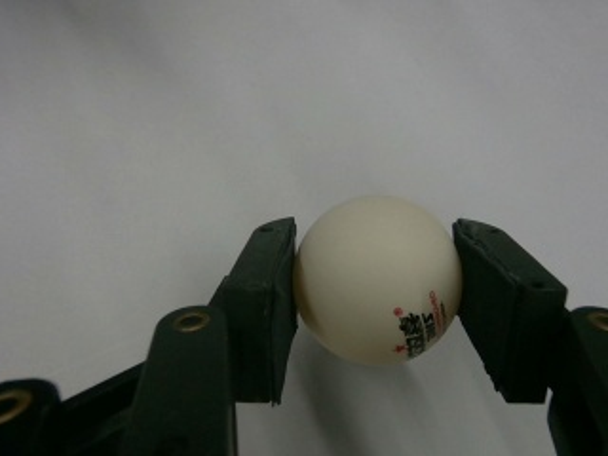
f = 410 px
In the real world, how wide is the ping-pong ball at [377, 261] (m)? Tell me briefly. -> The real-world width of the ping-pong ball at [377, 261] is close to 0.032m.
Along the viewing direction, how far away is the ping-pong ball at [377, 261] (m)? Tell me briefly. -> The ping-pong ball at [377, 261] lies at roughly 0.071m from the camera.
